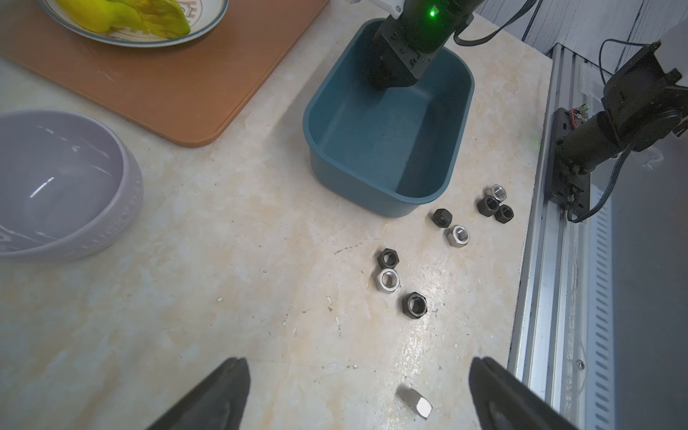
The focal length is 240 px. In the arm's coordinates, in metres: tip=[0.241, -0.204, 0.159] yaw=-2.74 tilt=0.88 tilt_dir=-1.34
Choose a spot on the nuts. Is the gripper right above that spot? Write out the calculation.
Nuts: at (388, 280)
Going straight down, the gripper lands at: (321, 348)
Gap right in the image: about 0.070 m
Gap up in the image: about 0.063 m
Image right, in the arm's axes = (cos(yaw), sin(yaw)) = (cos(-2.74), sin(-2.74)) = (-0.920, -0.391)
Image up, in the arm's axes = (-sin(yaw), cos(yaw)) = (0.391, -0.920)
Move = gap right * image right + gap up * image up = 0.070 * (-0.920, -0.391) + 0.063 * (0.391, -0.920) = (-0.040, -0.085) m
New position = tip + move = (0.241, -0.204) + (-0.040, -0.085) = (0.201, -0.289) m
Distance to move = sqrt((-0.040)^2 + (-0.085)^2) = 0.094 m
Lined up (within 0.02 m)? 0.094 >= 0.02, so no
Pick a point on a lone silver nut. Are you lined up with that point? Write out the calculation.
Lone silver nut: at (416, 402)
Going straight down, the gripper lands at: (321, 348)
Gap right in the image: about 0.091 m
Gap up in the image: about -0.044 m
Image right, in the arm's axes = (cos(yaw), sin(yaw)) = (cos(-2.74), sin(-2.74)) = (-0.920, -0.391)
Image up, in the arm's axes = (-sin(yaw), cos(yaw)) = (0.391, -0.920)
Move = gap right * image right + gap up * image up = 0.091 * (-0.920, -0.391) + (-0.044) * (0.391, -0.920) = (-0.101, 0.005) m
New position = tip + move = (0.241, -0.204) + (-0.101, 0.005) = (0.140, -0.199) m
Distance to move = sqrt((-0.101)^2 + 0.005^2) = 0.101 m
Lined up (within 0.02 m)? 0.101 >= 0.02, so no
